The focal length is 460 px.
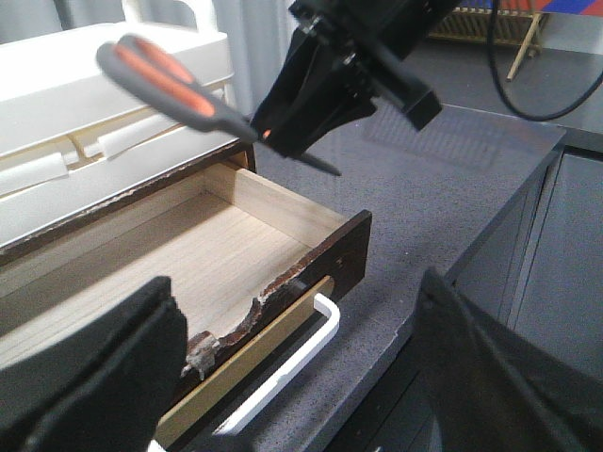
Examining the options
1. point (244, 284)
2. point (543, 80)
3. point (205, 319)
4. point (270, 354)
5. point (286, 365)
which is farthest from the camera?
point (543, 80)

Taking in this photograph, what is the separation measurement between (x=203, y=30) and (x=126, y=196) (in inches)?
7.09

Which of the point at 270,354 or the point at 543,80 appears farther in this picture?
the point at 543,80

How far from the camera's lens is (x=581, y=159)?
951mm

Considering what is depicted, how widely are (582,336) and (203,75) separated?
3.876 feet

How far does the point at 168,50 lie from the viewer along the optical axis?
0.398 meters

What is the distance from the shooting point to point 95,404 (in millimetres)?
74

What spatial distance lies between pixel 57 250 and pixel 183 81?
264 millimetres

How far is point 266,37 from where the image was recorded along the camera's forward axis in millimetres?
1045

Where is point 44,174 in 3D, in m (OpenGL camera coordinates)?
(-0.192, 0.023, -0.348)

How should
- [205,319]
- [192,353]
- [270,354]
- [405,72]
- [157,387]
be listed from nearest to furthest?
1. [157,387]
2. [405,72]
3. [192,353]
4. [270,354]
5. [205,319]

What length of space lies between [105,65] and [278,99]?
109 millimetres

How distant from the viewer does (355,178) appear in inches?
32.14

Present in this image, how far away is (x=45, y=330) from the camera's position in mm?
391

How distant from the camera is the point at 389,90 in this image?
0.256 m

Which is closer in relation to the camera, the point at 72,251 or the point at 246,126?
the point at 246,126

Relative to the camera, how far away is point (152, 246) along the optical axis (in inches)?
18.88

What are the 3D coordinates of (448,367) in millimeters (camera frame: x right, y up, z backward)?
(30, -33, -94)

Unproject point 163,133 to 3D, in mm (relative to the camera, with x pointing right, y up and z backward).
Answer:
(-126, 65, -420)

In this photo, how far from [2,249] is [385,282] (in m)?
0.415

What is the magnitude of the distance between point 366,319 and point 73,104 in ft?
1.225

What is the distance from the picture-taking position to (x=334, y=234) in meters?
0.381

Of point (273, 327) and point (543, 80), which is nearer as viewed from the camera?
point (273, 327)
